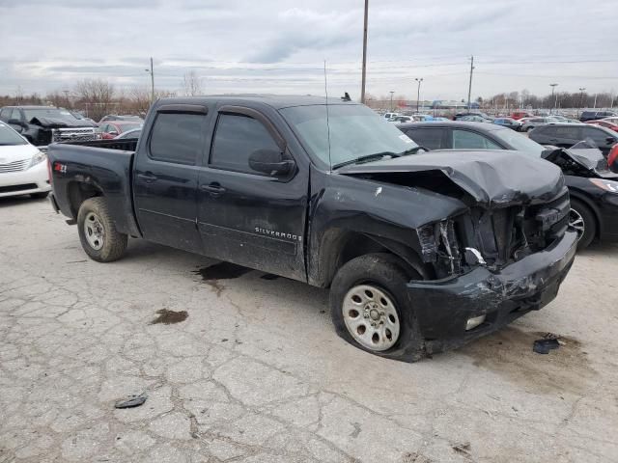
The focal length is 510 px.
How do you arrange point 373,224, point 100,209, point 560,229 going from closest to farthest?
point 373,224 < point 560,229 < point 100,209

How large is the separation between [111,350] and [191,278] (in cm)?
174

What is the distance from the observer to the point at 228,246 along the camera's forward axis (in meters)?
4.67

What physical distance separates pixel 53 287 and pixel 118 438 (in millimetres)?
2966

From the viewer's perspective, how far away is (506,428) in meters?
2.95

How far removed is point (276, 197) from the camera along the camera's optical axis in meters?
4.16

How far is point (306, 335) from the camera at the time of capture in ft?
13.7

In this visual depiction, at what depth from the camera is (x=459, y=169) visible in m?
3.44

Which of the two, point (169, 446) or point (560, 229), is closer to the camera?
point (169, 446)

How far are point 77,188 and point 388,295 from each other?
15.0ft

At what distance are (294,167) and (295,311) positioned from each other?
1.39 metres

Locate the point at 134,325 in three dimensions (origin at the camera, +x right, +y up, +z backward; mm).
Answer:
(-1491, -805, -4359)

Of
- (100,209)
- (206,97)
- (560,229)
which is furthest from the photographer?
(100,209)

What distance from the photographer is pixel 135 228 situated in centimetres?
554

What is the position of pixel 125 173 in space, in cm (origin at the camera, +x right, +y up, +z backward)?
(-197, 62, -545)

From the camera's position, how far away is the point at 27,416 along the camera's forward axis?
3.09 metres

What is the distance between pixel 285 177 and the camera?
13.5 feet

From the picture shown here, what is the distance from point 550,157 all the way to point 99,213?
5598 mm

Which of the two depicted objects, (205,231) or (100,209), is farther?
(100,209)

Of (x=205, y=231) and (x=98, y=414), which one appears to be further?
(x=205, y=231)

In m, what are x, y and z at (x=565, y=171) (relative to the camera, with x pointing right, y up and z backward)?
(3.39, 0.80, -6.74)

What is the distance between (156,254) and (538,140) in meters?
11.1

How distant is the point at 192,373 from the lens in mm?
3564
